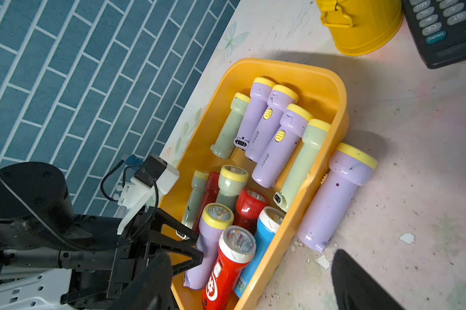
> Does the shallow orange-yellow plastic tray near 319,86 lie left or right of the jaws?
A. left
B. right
B. right
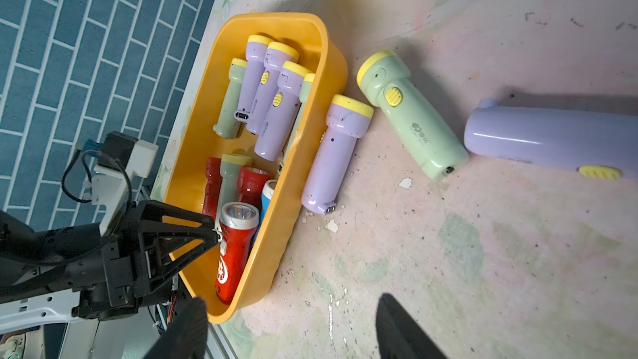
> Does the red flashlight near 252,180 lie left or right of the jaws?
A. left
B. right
A. left
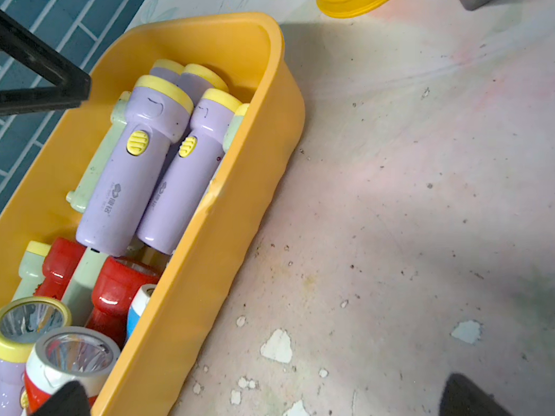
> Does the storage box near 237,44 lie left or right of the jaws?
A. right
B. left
B. left
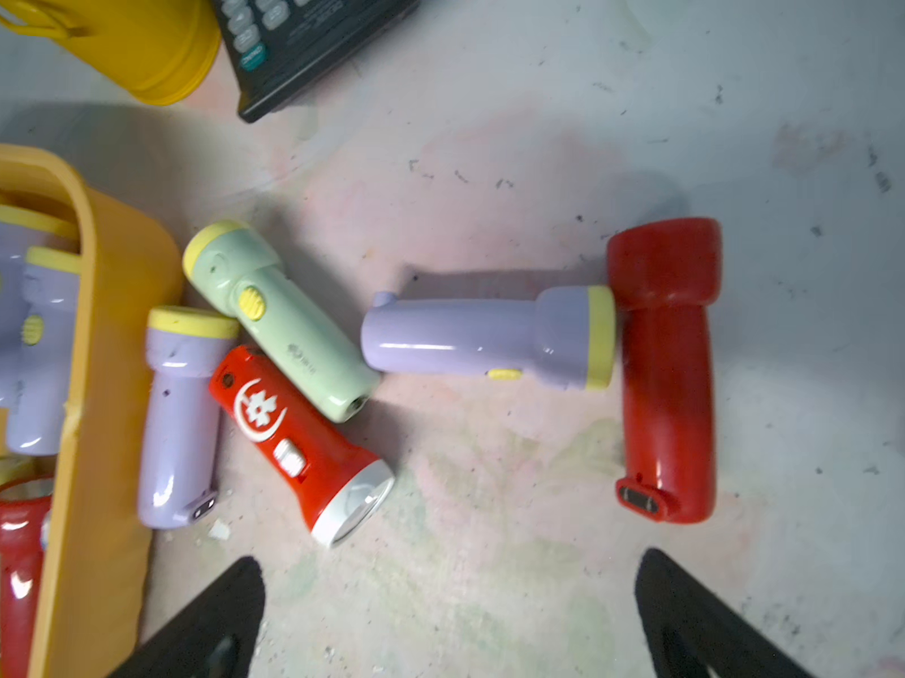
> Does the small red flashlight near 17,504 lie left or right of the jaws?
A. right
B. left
B. left
